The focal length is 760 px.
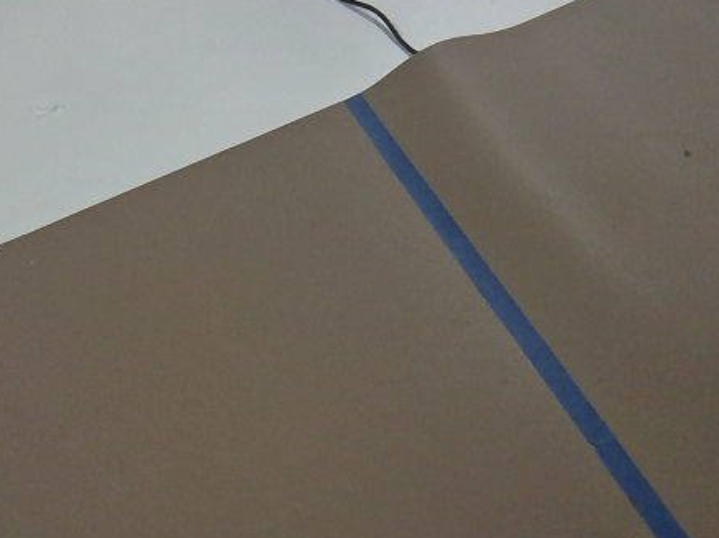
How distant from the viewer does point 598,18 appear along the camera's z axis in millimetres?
425

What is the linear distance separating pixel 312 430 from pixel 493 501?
7.6cm

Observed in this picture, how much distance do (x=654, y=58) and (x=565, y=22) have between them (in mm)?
51

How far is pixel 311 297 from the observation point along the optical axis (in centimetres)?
34.2

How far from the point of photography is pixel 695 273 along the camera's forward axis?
13.30 inches

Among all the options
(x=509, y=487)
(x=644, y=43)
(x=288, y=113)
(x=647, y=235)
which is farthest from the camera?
(x=288, y=113)

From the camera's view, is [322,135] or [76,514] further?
[322,135]

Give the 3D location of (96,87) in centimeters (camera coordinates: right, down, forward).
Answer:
(-19.7, -13.6, 56.9)

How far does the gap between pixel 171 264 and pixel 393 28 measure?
1.027 feet

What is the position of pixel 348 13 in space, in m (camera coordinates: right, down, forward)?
(-0.008, -0.198, 0.598)

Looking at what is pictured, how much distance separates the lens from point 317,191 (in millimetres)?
374

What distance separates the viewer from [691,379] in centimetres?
31.2

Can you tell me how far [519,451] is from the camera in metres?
0.300

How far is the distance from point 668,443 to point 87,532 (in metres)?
0.229

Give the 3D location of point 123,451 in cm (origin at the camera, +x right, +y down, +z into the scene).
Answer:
(-9.7, 7.5, 31.0)

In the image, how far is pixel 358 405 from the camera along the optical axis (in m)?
0.314

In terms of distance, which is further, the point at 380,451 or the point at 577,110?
the point at 577,110

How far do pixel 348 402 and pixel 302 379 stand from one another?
2.2cm

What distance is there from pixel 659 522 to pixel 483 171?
175mm

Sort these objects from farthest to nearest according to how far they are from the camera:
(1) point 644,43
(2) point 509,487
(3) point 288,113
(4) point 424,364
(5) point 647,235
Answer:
(3) point 288,113
(1) point 644,43
(5) point 647,235
(4) point 424,364
(2) point 509,487

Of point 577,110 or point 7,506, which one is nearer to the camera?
point 7,506

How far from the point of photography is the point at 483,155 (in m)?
0.379

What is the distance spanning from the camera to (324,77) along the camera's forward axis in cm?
56.2
